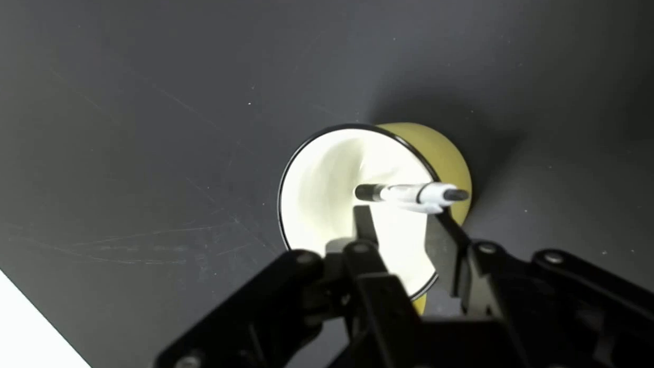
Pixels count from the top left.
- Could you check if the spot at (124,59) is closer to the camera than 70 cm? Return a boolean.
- True
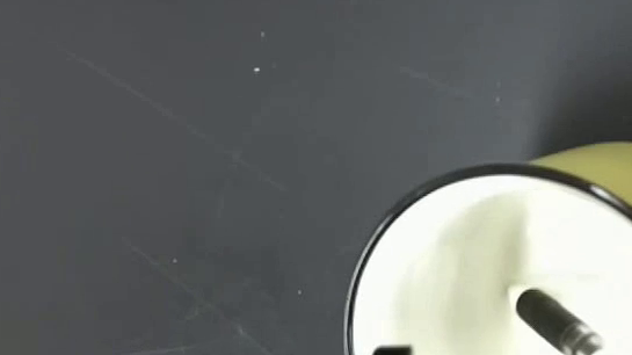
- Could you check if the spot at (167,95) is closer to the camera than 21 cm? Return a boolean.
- False
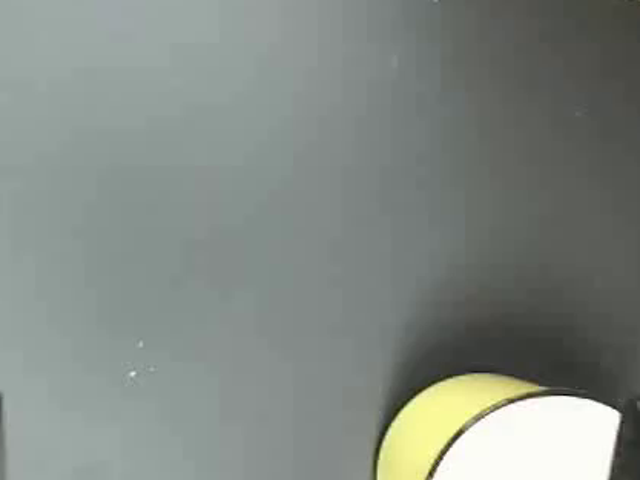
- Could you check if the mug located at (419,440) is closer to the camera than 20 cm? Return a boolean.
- False
